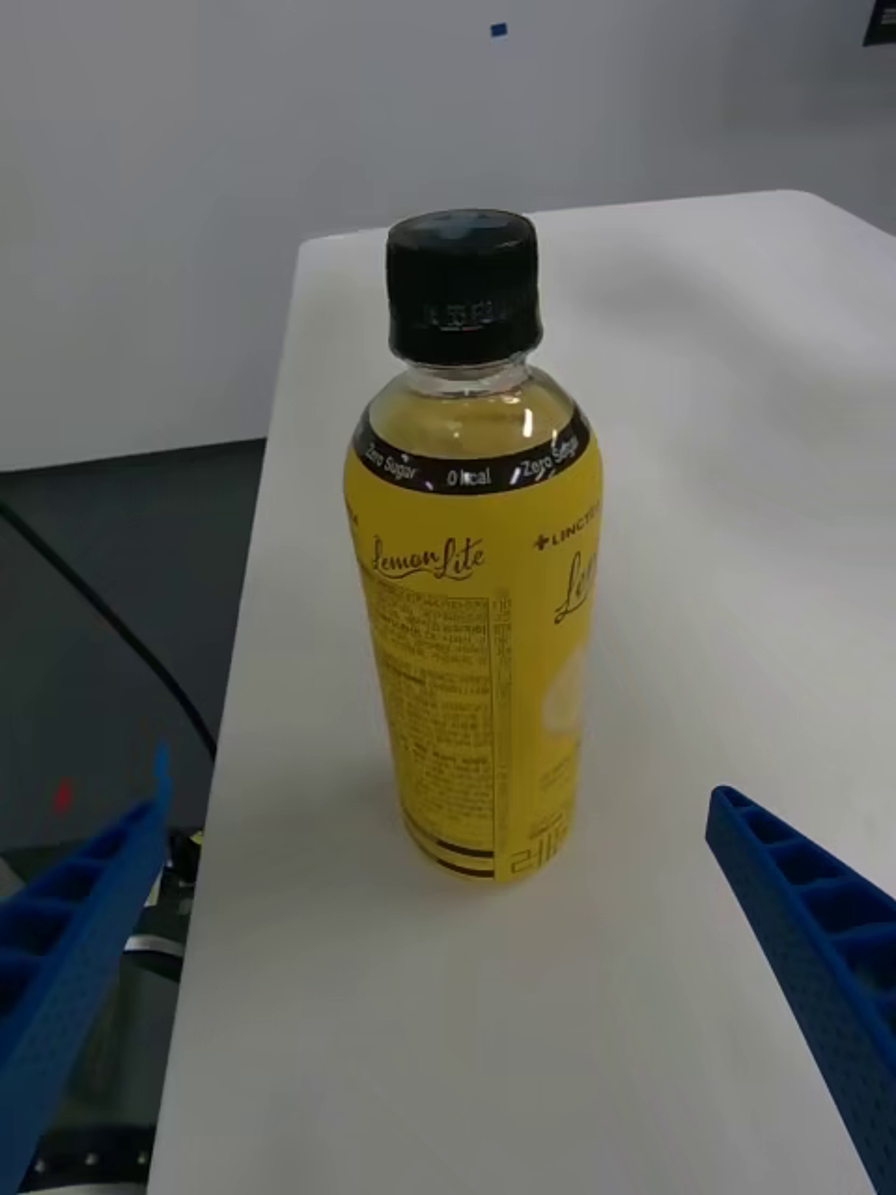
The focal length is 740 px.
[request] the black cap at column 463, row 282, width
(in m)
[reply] Around 0.030m.
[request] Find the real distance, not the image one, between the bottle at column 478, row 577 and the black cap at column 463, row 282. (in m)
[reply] Around 0.059m.
